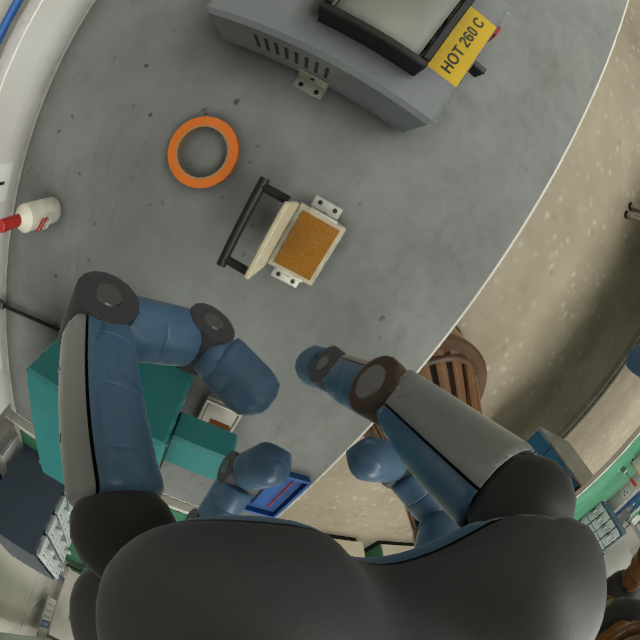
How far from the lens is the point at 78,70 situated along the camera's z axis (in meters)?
0.226

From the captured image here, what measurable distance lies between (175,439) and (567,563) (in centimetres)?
38.7

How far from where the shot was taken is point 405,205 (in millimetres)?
350

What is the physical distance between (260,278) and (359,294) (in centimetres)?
12.7

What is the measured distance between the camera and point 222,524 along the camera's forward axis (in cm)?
3.1

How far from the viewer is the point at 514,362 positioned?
1500mm

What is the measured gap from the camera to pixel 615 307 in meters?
1.403

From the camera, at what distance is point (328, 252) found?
0.353 meters

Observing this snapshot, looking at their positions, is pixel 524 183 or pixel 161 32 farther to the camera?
pixel 524 183

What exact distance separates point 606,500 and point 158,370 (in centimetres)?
222.8

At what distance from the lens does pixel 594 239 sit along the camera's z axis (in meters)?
1.195

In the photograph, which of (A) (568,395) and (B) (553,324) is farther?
(A) (568,395)

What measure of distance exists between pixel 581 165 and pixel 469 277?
142.4 cm

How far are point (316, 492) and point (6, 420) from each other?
72.22 inches

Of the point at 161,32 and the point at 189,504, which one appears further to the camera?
the point at 189,504

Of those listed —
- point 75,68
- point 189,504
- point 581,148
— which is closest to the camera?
point 75,68

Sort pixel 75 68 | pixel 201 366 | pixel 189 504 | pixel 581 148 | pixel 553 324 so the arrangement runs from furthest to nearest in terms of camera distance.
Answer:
pixel 553 324 > pixel 581 148 > pixel 189 504 > pixel 75 68 > pixel 201 366

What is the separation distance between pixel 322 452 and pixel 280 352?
0.741 feet

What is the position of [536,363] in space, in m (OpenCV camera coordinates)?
(1.269, 0.255, 1.523)

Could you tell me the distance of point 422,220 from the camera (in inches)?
14.12

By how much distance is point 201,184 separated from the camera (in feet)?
1.024

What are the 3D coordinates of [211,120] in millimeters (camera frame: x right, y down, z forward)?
(-118, -218, 280)

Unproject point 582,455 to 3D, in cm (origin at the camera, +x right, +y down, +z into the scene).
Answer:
(266.7, 137.7, 218.1)
